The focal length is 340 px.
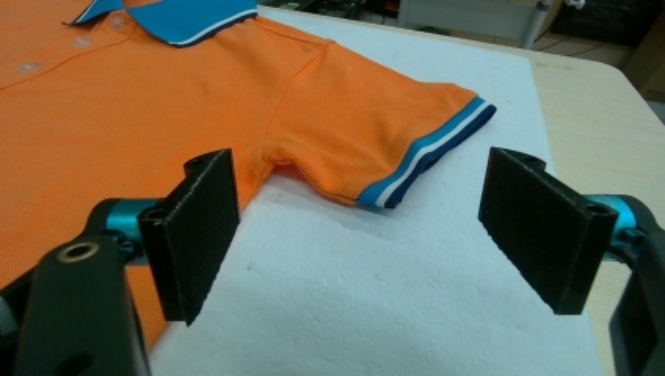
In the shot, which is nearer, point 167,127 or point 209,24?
point 167,127

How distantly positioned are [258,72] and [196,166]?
18.4 cm

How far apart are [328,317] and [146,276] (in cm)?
6.9

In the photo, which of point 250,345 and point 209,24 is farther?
point 209,24

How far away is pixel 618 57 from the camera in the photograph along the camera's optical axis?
6.244 ft

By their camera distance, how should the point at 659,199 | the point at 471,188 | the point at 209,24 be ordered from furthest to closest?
the point at 209,24
the point at 659,199
the point at 471,188

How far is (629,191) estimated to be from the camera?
0.226 m

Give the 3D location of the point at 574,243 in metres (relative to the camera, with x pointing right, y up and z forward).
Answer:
(0.053, -0.012, 0.073)

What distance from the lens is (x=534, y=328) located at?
13.1cm

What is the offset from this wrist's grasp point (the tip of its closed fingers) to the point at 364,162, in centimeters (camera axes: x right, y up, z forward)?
(0.9, 2.0, 7.5)

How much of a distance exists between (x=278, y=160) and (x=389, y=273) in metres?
0.081

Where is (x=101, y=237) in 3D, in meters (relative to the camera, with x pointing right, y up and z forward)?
(-0.047, -0.010, 0.069)

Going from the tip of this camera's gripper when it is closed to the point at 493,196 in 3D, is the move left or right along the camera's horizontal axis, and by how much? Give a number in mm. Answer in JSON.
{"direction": "right", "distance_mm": 40}

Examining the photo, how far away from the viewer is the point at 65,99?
22.6 cm

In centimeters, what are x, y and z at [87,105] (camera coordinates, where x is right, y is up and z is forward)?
(-16.1, 5.4, 22.3)

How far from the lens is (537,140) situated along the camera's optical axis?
230 mm

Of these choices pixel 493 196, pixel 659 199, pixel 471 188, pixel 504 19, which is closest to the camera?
pixel 493 196

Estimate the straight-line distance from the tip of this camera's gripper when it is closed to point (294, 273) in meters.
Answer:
0.049

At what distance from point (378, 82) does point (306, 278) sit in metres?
0.176

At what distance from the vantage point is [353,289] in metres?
0.139

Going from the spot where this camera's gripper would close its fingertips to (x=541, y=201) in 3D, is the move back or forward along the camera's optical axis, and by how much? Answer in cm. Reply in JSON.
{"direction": "back", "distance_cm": 3.0}

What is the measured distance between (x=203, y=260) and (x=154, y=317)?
5.9 centimetres

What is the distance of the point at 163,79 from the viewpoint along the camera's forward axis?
25.3 centimetres

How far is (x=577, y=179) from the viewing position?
0.232 meters

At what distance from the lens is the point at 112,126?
0.207m

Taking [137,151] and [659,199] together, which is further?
[659,199]

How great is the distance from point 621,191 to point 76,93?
0.376m
